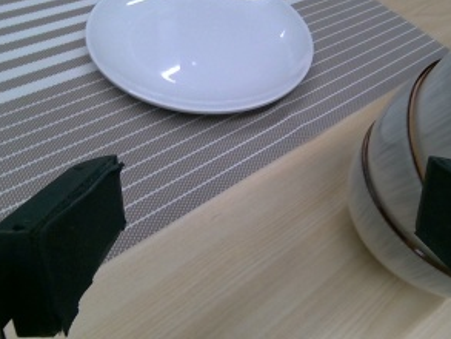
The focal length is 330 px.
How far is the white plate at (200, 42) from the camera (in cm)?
28.9
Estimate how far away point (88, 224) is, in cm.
7.5
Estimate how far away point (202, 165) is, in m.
0.239
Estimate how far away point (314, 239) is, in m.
0.218
